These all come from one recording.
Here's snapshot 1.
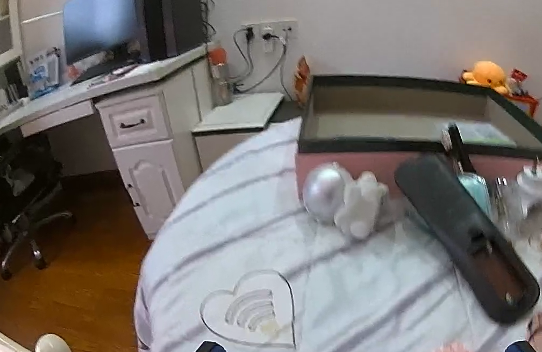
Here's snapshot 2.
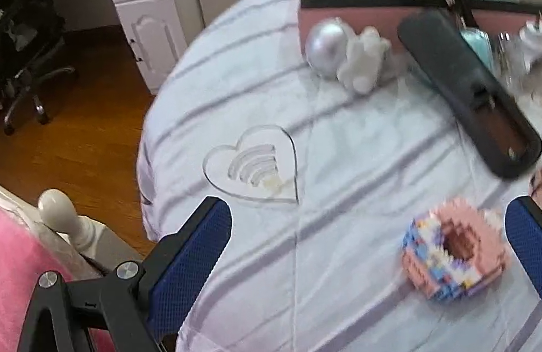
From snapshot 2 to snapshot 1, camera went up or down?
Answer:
Up.
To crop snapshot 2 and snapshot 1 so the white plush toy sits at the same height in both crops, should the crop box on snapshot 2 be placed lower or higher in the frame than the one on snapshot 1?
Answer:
Higher.
